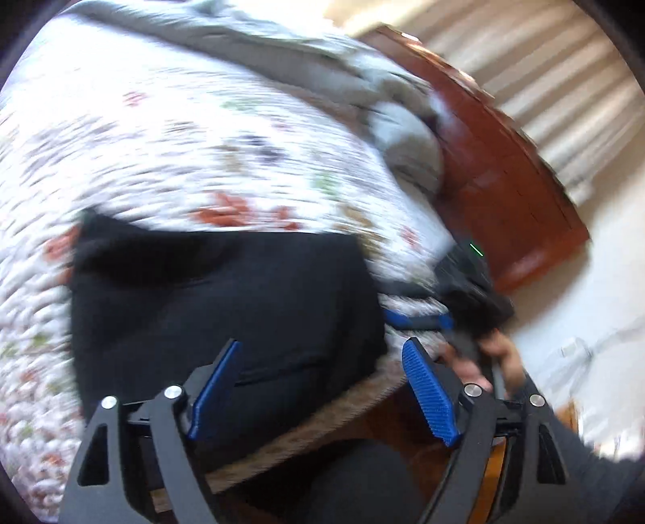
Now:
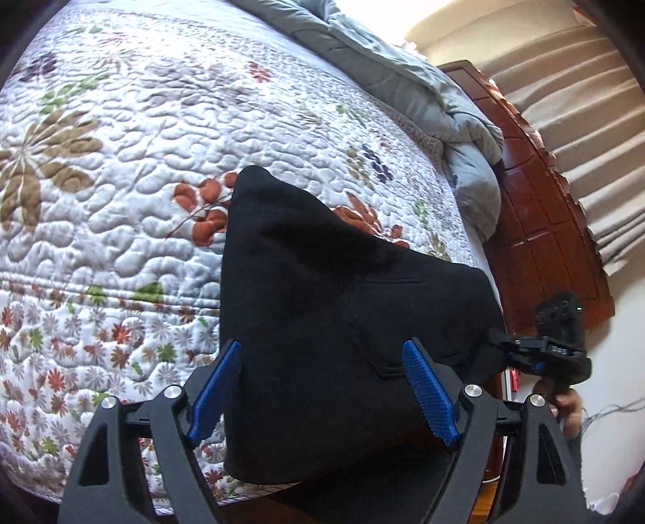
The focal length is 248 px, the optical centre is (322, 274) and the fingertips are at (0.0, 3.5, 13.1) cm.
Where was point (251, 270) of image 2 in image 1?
[74, 307]
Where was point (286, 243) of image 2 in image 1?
[102, 272]
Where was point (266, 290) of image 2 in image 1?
[85, 322]
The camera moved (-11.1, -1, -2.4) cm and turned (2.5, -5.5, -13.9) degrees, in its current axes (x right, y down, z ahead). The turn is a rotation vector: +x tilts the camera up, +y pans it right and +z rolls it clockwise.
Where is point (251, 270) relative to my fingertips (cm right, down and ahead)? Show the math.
Match in image 1: (74, 307)
Lens distortion: too large to triangulate
Estimated depth: about 14.8 cm
Right of the camera: about -4.4 cm
Down from the camera: about -0.2 cm
Offset = (right, down, depth) - fingertips = (-4.4, -0.2, 14.8) - (0.0, 3.5, 13.1) = (-4.4, -3.7, 1.7) cm
Between the fingers? no
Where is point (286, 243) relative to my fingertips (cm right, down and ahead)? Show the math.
Match in image 1: (102, 272)
Lens distortion: too large to triangulate
Estimated depth: about 16.5 cm
Right of the camera = (x - centre x) * depth / focal length = (286 - 322) * 16.5 / 248 = -2.4 cm
Down from the camera = (y - centre y) * depth / focal length = (243 - 274) * 16.5 / 248 = -2.1 cm
Offset = (right, down, depth) - fingertips = (-2.4, -2.1, 16.5) - (0.0, 3.5, 13.1) = (-2.4, -5.6, 3.4) cm
Between the fingers? no
